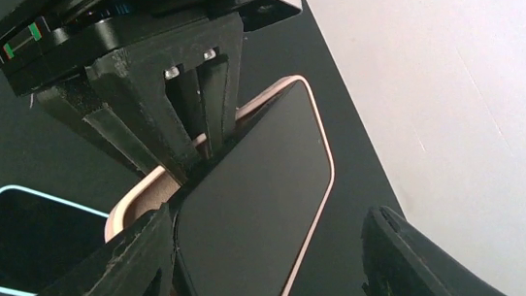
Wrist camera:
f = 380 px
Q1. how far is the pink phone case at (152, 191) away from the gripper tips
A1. About 54 mm from the pink phone case at (152, 191).

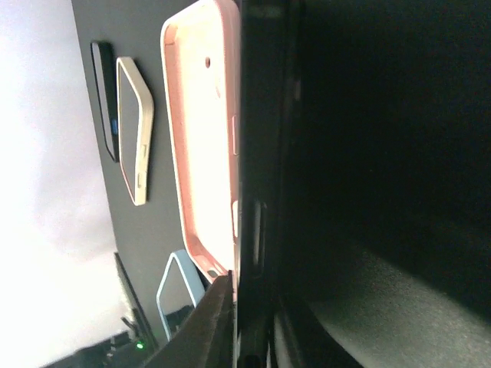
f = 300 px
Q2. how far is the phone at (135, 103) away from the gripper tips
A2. About 209 mm from the phone at (135, 103).

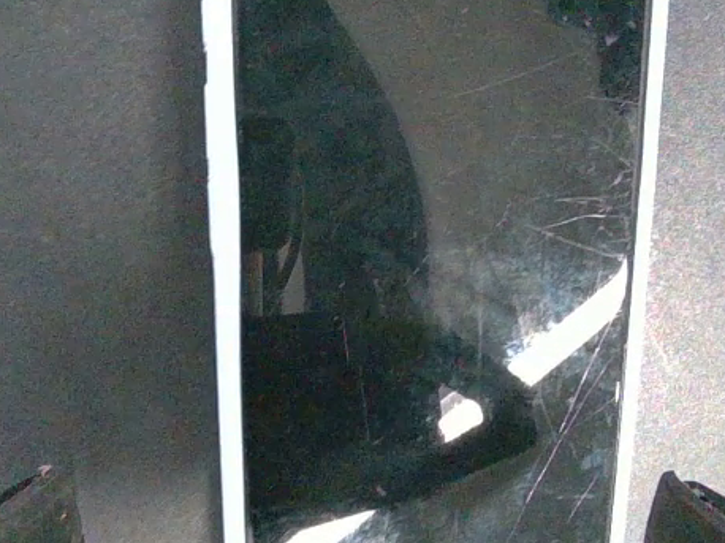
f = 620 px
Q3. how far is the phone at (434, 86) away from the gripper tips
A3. About 66 mm from the phone at (434, 86).

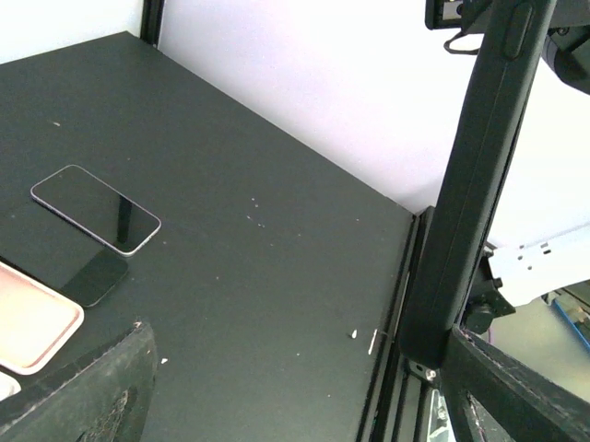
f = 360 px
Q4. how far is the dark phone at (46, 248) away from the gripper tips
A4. About 417 mm from the dark phone at (46, 248).

